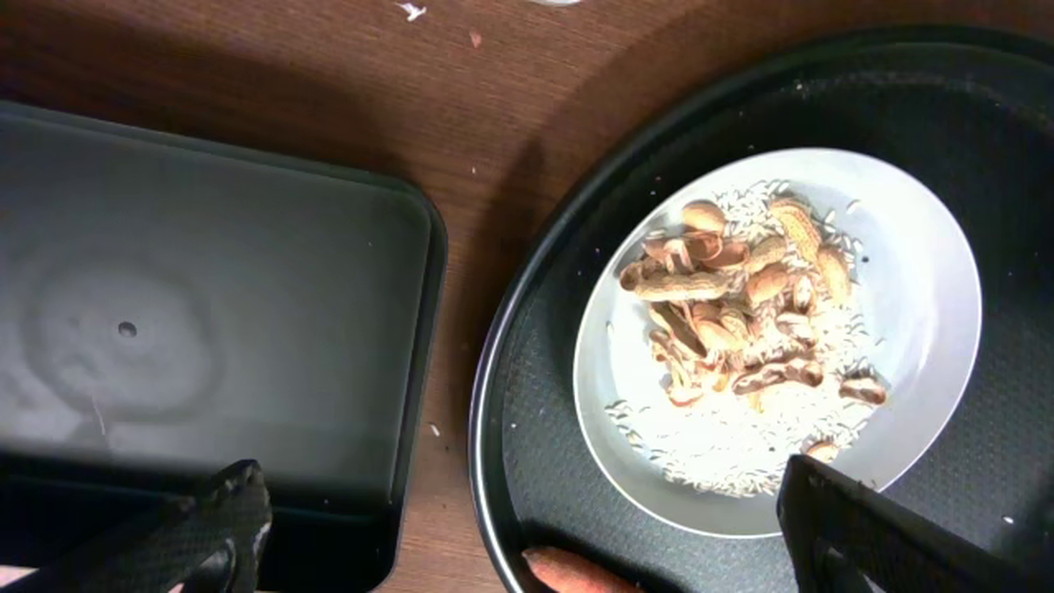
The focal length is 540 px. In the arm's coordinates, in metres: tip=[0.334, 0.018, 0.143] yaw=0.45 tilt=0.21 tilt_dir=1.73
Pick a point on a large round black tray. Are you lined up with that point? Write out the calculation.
Large round black tray: at (526, 410)
Where the gripper would land: (507, 300)
Offset right in the image ≈ 0.010 m
Offset up in the image ≈ -0.060 m
Image right, in the arm's axes = (cos(yaw), sin(yaw)) = (cos(0.45), sin(0.45)) = (0.900, 0.435)
Image up, in the arm's axes = (-sin(yaw), cos(yaw)) = (-0.435, 0.900)
Move = offset right * image right + offset up * image up = 0.010 * (0.900, 0.435) + (-0.060) * (-0.435, 0.900) = (0.035, -0.050) m
Target = tip + move = (0.334, 0.018) + (0.035, -0.050) = (0.369, -0.032) m
Length of the move = sqrt(0.035^2 + (-0.050)^2) = 0.061 m
Lined up (within 0.02 m)? 0.061 >= 0.02, so no
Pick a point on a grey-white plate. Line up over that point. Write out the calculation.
Grey-white plate: at (923, 330)
Where the gripper would land: (507, 300)
Offset right in the image ≈ 0.202 m
Offset up in the image ≈ -0.021 m
Image right, in the arm's axes = (cos(yaw), sin(yaw)) = (cos(0.45), sin(0.45)) = (0.900, 0.435)
Image up, in the arm's axes = (-sin(yaw), cos(yaw)) = (-0.435, 0.900)
Move = offset right * image right + offset up * image up = 0.202 * (0.900, 0.435) + (-0.021) * (-0.435, 0.900) = (0.191, 0.069) m
Target = tip + move = (0.334, 0.018) + (0.191, 0.069) = (0.525, 0.087) m
Length of the move = sqrt(0.191^2 + 0.069^2) = 0.203 m
Lined up before moving (within 0.02 m)? 0.203 >= 0.02, so no
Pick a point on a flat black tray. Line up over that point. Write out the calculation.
Flat black tray: at (196, 313)
Where the gripper would land: (507, 300)
Offset right in the image ≈ -0.135 m
Offset up in the image ≈ -0.011 m
Image right, in the arm's axes = (cos(yaw), sin(yaw)) = (cos(0.45), sin(0.45)) = (0.900, 0.435)
Image up, in the arm's axes = (-sin(yaw), cos(yaw)) = (-0.435, 0.900)
Move = offset right * image right + offset up * image up = -0.135 * (0.900, 0.435) + (-0.011) * (-0.435, 0.900) = (-0.117, -0.069) m
Target = tip + move = (0.334, 0.018) + (-0.117, -0.069) = (0.217, -0.051) m
Length of the move = sqrt((-0.117)^2 + (-0.069)^2) = 0.136 m
Lined up before moving (within 0.02 m)? 0.136 >= 0.02, so no
